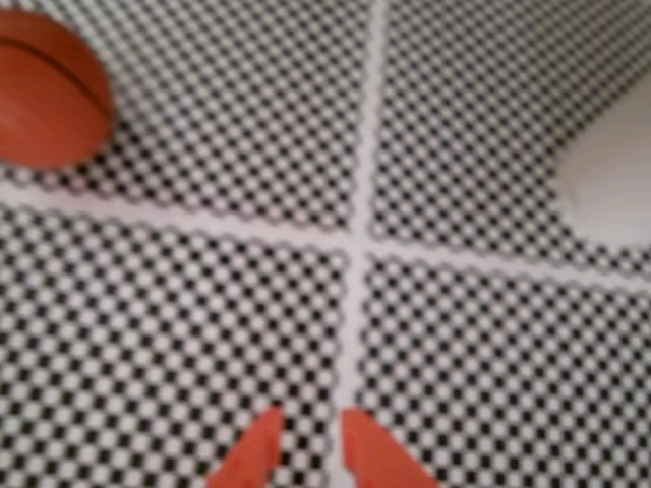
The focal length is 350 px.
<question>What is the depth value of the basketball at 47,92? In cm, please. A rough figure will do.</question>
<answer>That's 12 centimeters.</answer>
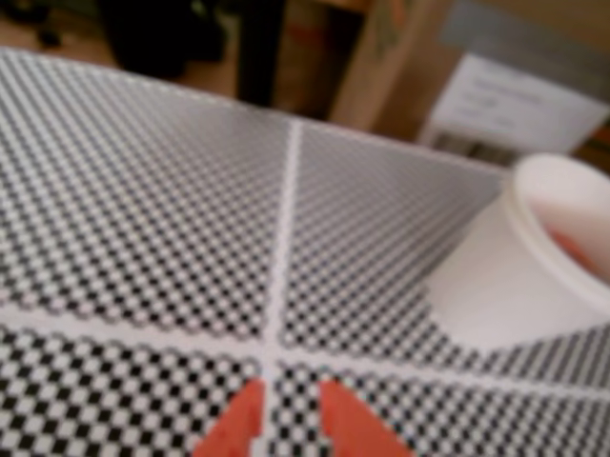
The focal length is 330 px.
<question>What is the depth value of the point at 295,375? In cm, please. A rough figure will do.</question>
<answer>That's 17 centimeters.</answer>
